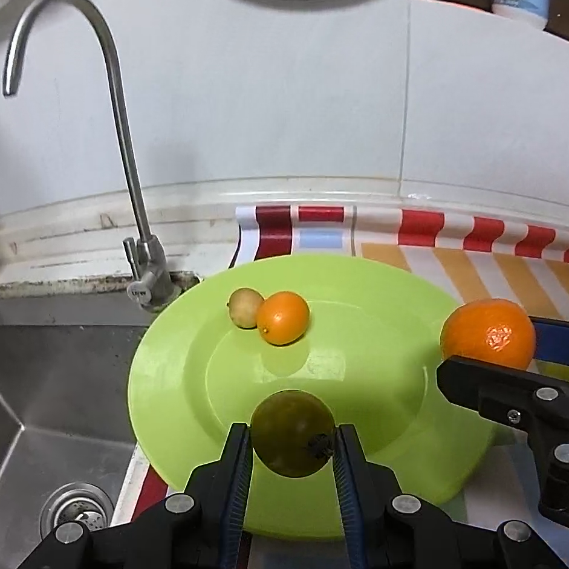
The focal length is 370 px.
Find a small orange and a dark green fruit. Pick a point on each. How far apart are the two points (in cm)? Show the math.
Small orange: at (489, 329), depth ≈ 12.6 cm
Dark green fruit: at (291, 427), depth ≈ 10.9 cm
Gap across the image ≈ 8.1 cm
Depth gap = 12.6 − 10.9 = 1.7 cm
Straight-line distance = √(gap across the image² + depth gap²) = √(8.1² + 1.7²) = 8.3 cm
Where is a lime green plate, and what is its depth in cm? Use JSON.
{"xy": [368, 353], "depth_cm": 23.3}
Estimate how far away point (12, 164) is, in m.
0.313
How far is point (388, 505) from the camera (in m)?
0.078
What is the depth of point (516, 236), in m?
0.318
